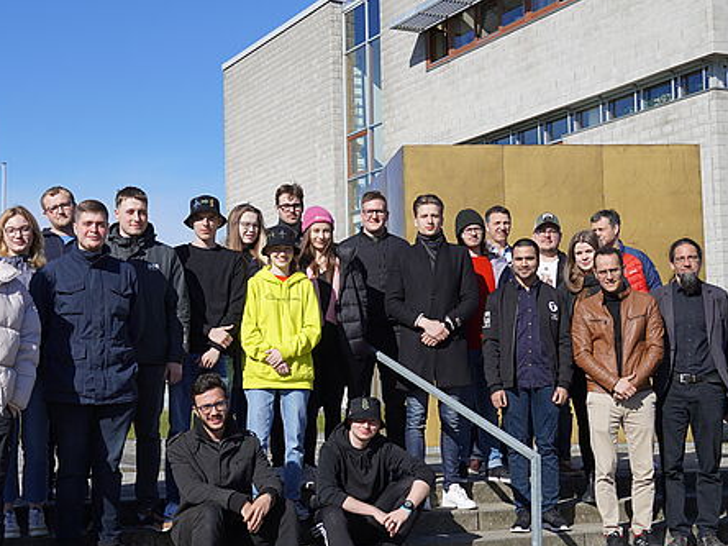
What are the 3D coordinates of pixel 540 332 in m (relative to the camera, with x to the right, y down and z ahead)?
(1.16, 0.39, 7.09)

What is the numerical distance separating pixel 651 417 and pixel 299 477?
2.40 meters

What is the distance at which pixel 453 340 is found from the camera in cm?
727

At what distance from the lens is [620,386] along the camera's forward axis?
6.99 meters

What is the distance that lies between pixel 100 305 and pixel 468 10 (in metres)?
20.2

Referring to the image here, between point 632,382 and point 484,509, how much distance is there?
1.29m

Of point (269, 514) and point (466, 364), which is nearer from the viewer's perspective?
point (269, 514)

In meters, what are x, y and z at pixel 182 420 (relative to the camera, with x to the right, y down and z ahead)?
(-1.15, 0.94, 6.60)

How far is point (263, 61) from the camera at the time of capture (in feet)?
114

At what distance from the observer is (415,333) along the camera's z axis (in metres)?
7.25

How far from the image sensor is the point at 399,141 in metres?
26.9

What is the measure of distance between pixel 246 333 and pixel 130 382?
893 millimetres

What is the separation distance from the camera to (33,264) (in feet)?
20.1

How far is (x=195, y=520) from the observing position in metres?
5.56

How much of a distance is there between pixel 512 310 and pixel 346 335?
3.87 ft

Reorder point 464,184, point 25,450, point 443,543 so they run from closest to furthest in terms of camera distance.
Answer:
point 25,450, point 443,543, point 464,184

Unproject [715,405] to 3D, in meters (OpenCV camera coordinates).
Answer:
(2.36, 0.90, 7.31)

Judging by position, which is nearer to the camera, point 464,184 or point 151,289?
point 151,289

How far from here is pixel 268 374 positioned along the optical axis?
6359 mm

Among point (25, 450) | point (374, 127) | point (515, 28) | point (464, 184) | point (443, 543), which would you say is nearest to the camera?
point (25, 450)

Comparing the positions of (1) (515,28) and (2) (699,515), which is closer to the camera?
(2) (699,515)

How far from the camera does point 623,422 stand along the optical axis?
7159 mm

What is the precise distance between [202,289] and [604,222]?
3.01 metres
